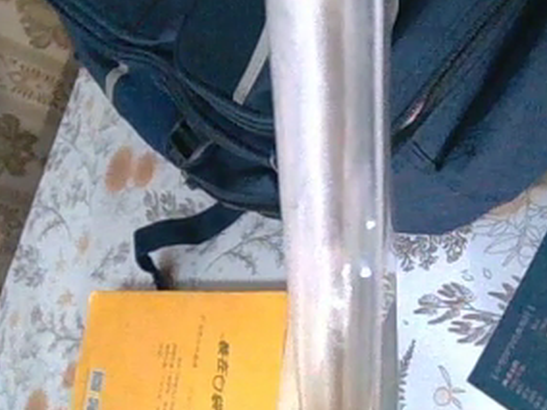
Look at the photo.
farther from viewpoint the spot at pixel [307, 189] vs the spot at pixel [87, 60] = spot at pixel [87, 60]
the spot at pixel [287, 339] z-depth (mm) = 395
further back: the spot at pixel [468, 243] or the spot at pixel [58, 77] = spot at pixel [58, 77]
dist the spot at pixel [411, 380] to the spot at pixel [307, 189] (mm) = 305
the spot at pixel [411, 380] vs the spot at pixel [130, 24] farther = spot at pixel [130, 24]
